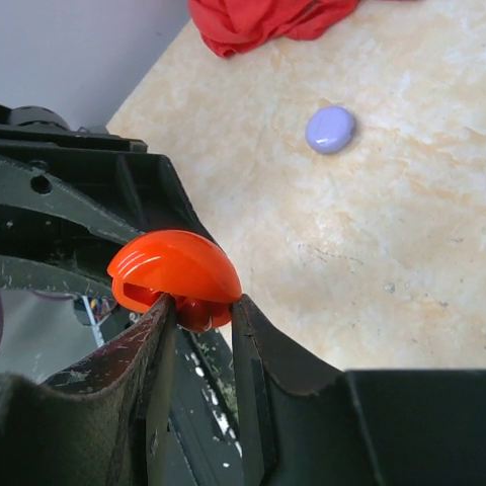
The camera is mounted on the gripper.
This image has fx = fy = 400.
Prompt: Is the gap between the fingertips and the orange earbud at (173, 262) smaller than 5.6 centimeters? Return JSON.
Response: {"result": true}

